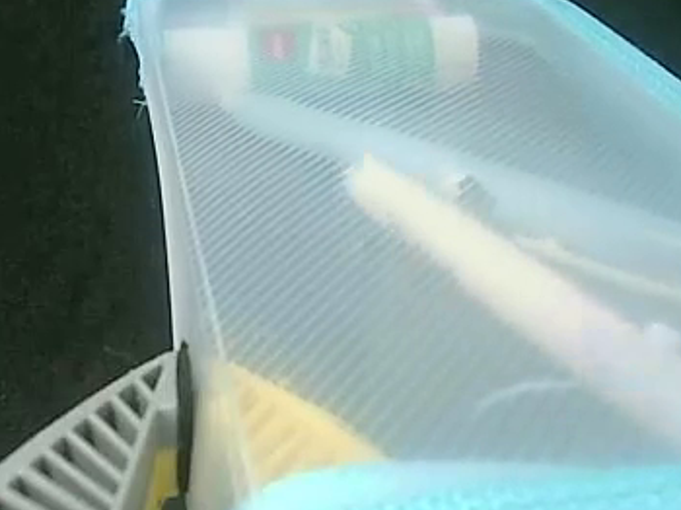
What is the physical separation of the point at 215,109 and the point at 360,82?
45mm

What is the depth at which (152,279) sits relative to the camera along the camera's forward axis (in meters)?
0.246

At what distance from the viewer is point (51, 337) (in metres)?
0.237

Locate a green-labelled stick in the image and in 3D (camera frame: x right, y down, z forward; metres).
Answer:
(341,49), at (0.000, -0.062, 0.267)

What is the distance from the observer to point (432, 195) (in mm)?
249

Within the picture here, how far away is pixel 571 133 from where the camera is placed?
26.6 centimetres

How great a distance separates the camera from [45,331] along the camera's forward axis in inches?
9.35

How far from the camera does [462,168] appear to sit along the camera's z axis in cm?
25.6

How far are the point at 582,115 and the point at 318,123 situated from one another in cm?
7.9

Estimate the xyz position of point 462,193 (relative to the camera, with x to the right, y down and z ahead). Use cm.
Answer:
(3.4, -1.7, 25.1)

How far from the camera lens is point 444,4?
0.908 feet

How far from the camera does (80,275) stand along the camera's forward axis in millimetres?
244

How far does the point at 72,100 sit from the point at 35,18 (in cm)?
3.1

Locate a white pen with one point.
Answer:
(557, 326)

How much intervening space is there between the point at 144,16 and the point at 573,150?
13.4cm

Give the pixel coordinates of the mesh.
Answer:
(497, 248)

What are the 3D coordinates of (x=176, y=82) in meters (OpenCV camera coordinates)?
(-0.048, -0.050, 0.256)
